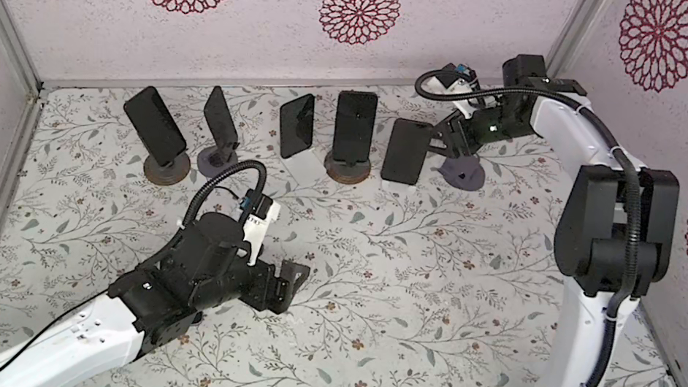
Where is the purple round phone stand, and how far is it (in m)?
(210, 160), 1.089 m
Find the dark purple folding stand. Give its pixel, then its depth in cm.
(467, 174), 103.1 cm
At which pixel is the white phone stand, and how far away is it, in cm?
(307, 171), 108.5 cm
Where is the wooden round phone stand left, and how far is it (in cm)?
(159, 174), 106.2 cm
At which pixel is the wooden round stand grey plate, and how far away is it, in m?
(347, 173), 1.081 m
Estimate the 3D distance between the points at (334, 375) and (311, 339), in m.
0.066
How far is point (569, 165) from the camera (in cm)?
65.4
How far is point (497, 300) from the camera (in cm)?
91.5
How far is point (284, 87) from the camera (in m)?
1.241
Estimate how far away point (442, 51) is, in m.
1.239
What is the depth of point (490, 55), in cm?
124.2
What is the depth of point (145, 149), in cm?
100.1
